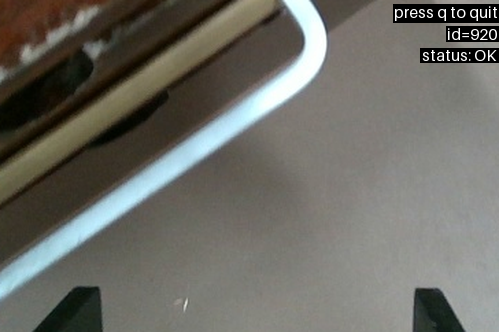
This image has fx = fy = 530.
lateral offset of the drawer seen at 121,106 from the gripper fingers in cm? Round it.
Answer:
left: 5 cm
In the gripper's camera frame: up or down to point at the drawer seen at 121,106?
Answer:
up
